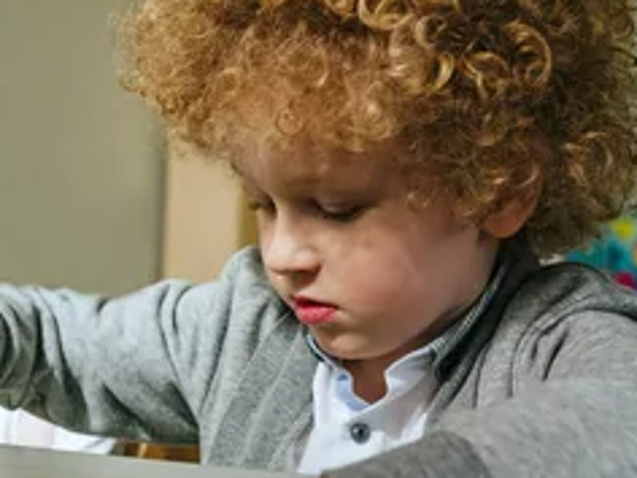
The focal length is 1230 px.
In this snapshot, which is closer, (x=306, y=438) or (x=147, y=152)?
(x=306, y=438)

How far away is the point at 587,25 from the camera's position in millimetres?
764

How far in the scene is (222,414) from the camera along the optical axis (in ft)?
2.82

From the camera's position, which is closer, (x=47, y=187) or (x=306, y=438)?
(x=306, y=438)

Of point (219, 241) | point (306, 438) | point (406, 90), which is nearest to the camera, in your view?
point (406, 90)

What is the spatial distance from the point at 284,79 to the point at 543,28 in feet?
0.51

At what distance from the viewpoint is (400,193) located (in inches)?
28.6

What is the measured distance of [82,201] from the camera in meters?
1.47

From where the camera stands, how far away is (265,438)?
0.83 meters

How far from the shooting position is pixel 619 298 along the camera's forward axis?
68 cm

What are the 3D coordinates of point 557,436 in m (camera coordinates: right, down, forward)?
(0.08, 0.07, 0.44)

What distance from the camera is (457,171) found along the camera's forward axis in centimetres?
73

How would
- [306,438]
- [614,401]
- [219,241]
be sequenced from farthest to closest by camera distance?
1. [219,241]
2. [306,438]
3. [614,401]

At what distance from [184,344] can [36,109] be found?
49 centimetres

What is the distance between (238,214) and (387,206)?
873 mm

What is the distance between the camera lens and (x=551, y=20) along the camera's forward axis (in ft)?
2.44

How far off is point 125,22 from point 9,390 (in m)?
0.29

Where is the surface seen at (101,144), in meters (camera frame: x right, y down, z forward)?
(-0.26, -0.11, 1.46)

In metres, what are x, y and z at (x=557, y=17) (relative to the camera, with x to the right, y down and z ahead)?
(0.14, -0.13, 0.75)

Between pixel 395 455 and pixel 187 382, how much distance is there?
1.67 feet

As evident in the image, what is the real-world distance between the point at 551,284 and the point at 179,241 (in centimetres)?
96

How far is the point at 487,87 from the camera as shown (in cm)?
72

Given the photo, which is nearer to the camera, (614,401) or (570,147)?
(614,401)
